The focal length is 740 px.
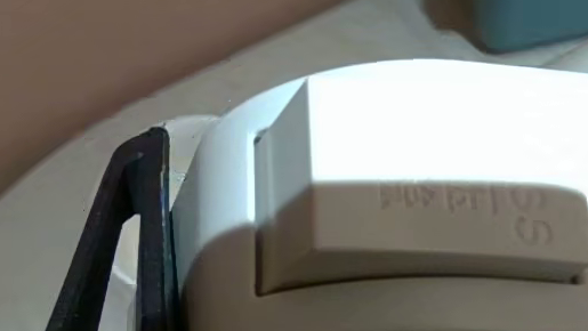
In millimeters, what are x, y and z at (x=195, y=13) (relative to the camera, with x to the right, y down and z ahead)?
(-67, -103, 505)

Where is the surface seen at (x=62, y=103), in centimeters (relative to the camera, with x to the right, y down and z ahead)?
(-16.5, -4.5, 51.3)

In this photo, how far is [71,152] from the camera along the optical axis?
1.737 feet

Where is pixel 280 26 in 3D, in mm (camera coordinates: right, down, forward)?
(-12, -101, 554)

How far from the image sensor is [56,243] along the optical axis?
486 mm

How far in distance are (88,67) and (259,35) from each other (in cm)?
12.8

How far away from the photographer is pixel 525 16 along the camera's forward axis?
47.4 cm

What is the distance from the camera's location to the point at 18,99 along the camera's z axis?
49.1cm

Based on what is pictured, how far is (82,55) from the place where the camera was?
1.603 feet

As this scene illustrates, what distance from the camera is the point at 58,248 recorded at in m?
0.482

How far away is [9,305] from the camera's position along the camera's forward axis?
0.464 m

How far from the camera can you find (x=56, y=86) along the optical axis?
498 mm

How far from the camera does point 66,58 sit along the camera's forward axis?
484 mm
